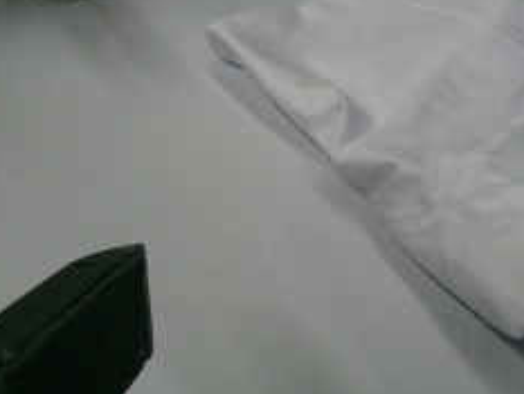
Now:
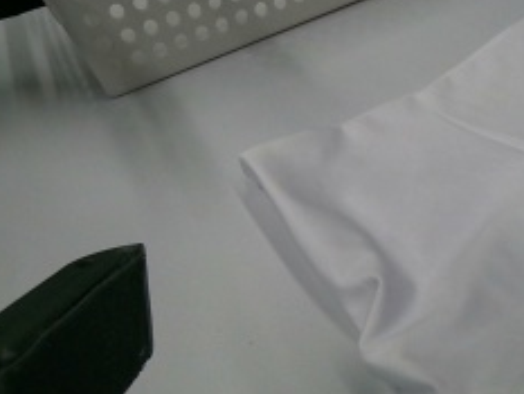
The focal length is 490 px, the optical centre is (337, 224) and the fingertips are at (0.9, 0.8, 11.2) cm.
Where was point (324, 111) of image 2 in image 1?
[279, 1]
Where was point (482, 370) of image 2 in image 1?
[433, 150]
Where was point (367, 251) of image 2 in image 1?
[330, 88]
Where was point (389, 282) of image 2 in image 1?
[350, 108]
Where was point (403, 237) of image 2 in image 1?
[360, 85]
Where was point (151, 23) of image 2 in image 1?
out of view
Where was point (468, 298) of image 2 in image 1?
[419, 113]
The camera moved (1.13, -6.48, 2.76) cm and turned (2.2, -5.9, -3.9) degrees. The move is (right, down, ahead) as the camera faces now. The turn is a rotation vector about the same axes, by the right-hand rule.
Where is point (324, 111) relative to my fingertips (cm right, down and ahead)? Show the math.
In image 1: (279, 1)
Lens distortion: small
Corrected for the turn = (279, 1) rotated by (-2.2, 5.9, 3.9) degrees = (345, 23)
Disparity in y = 23 - 111 = -88 px
Pixels from centre = 23 - 224 = -201 px
Depth = (focal length * move down - pixels from centre * move ahead) / disparity = (490 * (-6.48) - (-201) * 2.76) / (-88) = (-3175.2 - (-554.76)) / (-88) = -2620.44 / (-88) = 29.8 cm
Right of the camera = (x - centre x) * depth / focal length = (324 - 337) * 29.8 / 490 = -0.8 cm
Down from the camera = (y - centre y) * depth / focal length = (111 - 224) * 29.8 / 490 = -6.9 cm
From the fingertips = (right, down, depth) - fingertips = (-0.8, -6.9, 29.8) - (0.9, 0.8, 11.2) = (-1.7, -7.7, 18.6) cm
Between the fingers? no
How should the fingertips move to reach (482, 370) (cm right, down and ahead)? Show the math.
In image 1: (433, 150)
Lens distortion: small
Corrected for the turn = (433, 150) rotated by (-2.2, 5.9, 3.9) degrees = (490, 176)
Disparity in y = 176 - 370 = -194 px
Pixels from centre = 176 - 224 = -48 px
Depth = (focal length * move down - pixels from centre * move ahead) / disparity = (490 * (-6.48) - (-48) * 2.76) / (-194) = (-3175.2 - (-132.48)) / (-194) = -3042.72 / (-194) = 15.7 cm
Right of the camera = (x - centre x) * depth / focal length = (482 - 337) * 15.7 / 490 = 4.6 cm
Down from the camera = (y - centre y) * depth / focal length = (370 - 224) * 15.7 / 490 = 4.7 cm
From the fingertips = (right, down, depth) - fingertips = (4.6, 4.7, 15.7) - (0.9, 0.8, 11.2) = (3.7, 3.9, 4.5) cm
Between the fingers? no
